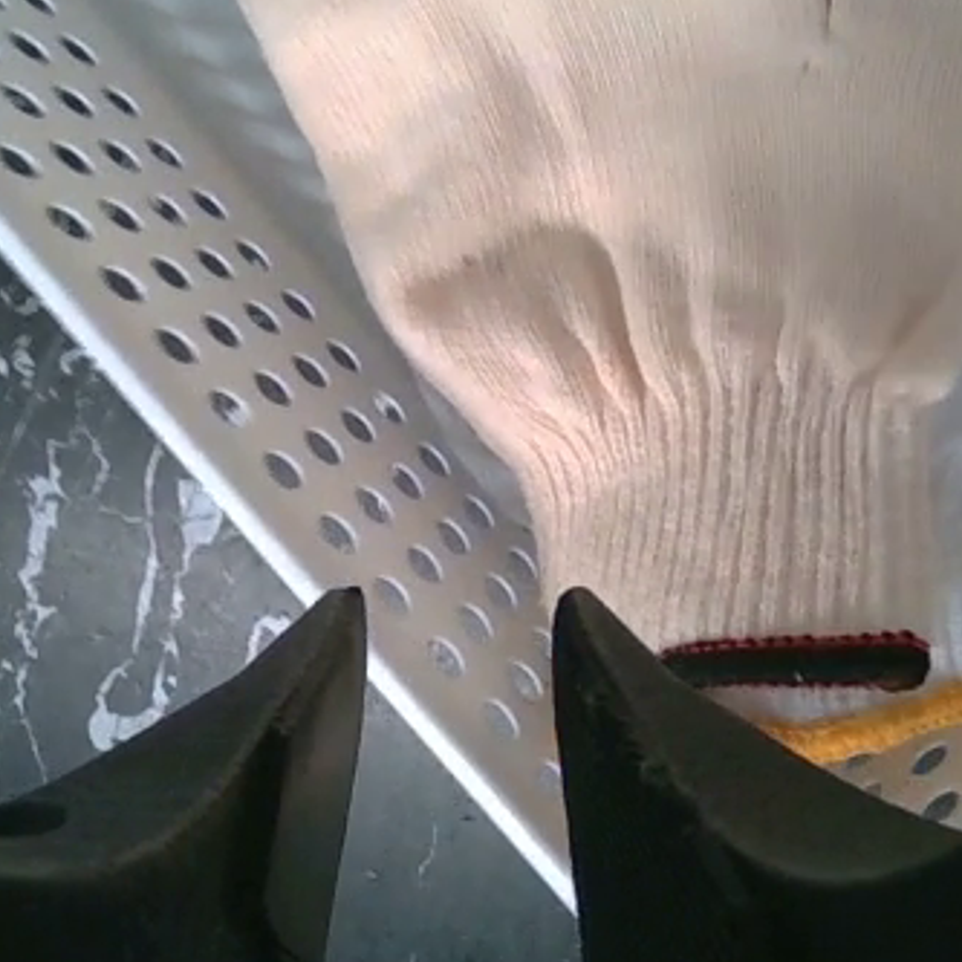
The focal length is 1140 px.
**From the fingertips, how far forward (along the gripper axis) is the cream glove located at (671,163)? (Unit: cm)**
About 8.6 centimeters.

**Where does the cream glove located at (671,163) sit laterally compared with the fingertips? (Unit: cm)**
3.6 centimeters to the right.

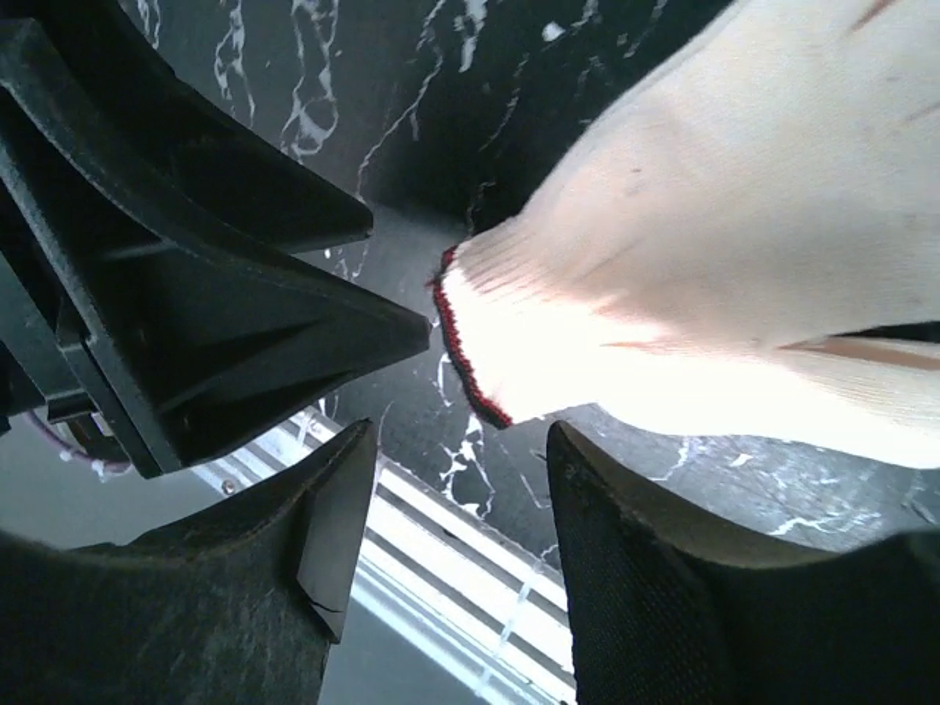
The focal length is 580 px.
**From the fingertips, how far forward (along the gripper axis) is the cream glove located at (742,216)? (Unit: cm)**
About 6.4 centimeters.

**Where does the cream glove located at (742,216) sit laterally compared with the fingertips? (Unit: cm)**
8.5 centimeters to the right.

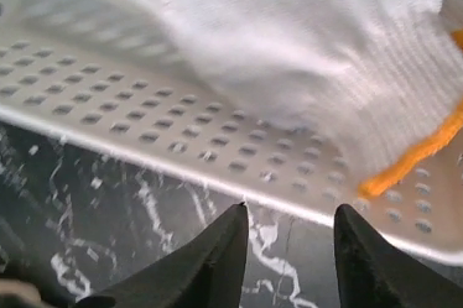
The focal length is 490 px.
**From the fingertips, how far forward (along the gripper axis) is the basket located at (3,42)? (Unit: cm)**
About 13.8 centimeters.

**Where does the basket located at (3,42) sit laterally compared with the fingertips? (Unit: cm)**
16.4 centimeters to the left.

